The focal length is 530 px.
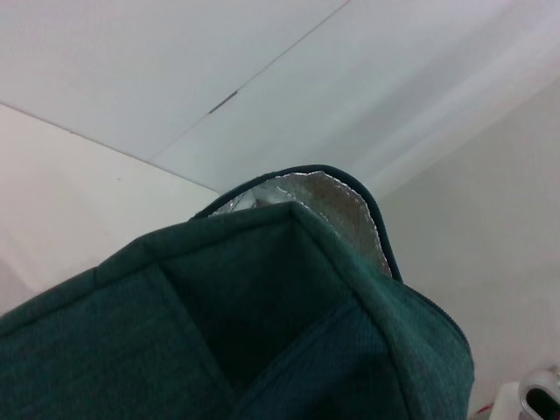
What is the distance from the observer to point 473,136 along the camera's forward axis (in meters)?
1.650

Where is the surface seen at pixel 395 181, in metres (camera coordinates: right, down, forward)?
(0.361, -0.092, 1.584)

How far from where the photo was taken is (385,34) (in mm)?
721

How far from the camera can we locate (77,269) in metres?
0.415

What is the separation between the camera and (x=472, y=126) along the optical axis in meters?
1.514

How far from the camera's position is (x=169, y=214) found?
65.3cm

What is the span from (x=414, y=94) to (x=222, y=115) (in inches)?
18.18

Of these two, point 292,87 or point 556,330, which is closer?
point 292,87

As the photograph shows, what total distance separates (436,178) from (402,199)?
0.121 m

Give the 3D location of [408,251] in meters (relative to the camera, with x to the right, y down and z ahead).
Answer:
(0.422, 0.123, 1.684)

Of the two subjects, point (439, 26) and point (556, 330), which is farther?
point (556, 330)

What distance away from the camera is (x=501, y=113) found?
1.581 m

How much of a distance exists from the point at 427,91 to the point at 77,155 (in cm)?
70.3

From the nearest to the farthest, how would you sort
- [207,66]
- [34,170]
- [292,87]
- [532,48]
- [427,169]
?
[34,170], [207,66], [292,87], [532,48], [427,169]

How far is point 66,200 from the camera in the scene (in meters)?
0.462

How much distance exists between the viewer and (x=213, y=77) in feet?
1.936

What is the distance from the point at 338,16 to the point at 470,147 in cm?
117.0

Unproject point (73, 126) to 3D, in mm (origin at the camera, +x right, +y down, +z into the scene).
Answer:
(-202, -87, 541)

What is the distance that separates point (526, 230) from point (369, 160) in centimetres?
69.9

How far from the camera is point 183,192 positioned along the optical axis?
0.748 metres

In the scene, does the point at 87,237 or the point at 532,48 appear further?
the point at 532,48

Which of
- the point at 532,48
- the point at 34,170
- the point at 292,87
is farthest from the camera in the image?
the point at 532,48

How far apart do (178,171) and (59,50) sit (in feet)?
1.055
